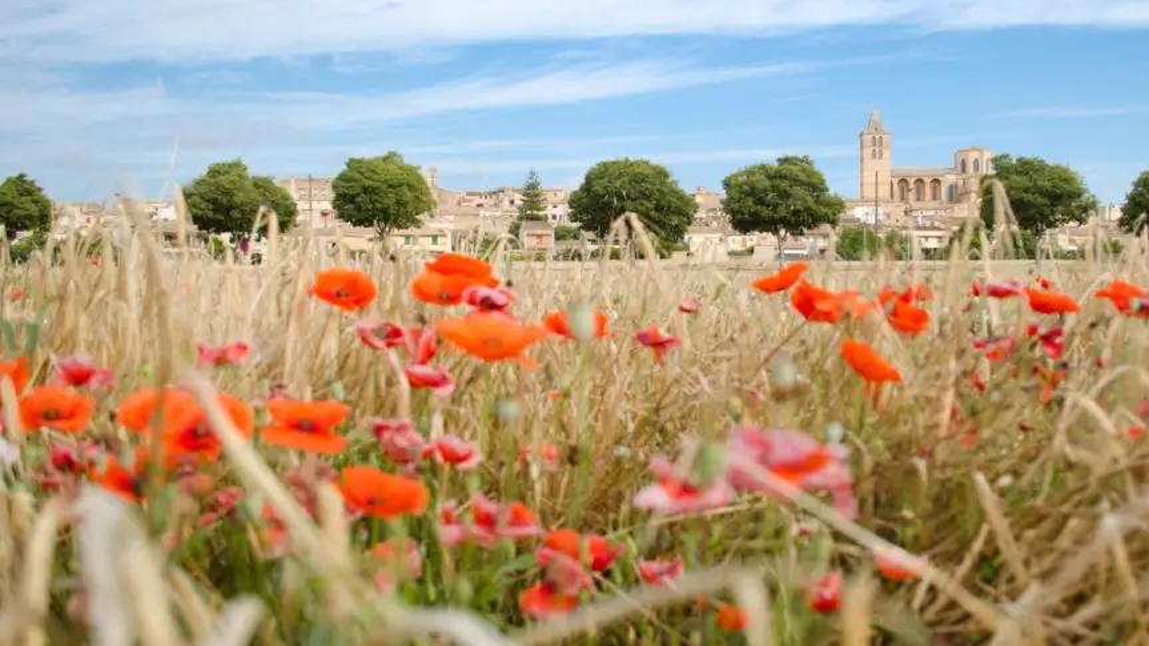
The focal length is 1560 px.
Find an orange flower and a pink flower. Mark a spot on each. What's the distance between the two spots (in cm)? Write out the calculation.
Orange flower: pixel (491, 336), depth ≈ 93.6 cm
Pink flower: pixel (790, 465), depth ≈ 91.3 cm
Difference across the image ≈ 19.3 cm
Depth difference = 93.6 - 91.3 = 2.3 cm
Total distance = sqrt(difference across the image^2 + depth difference^2) = sqrt(19.3^2 + 2.3^2) = 19.4 cm
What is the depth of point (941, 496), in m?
0.95
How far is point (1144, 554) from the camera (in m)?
0.94
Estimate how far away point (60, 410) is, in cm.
93.4
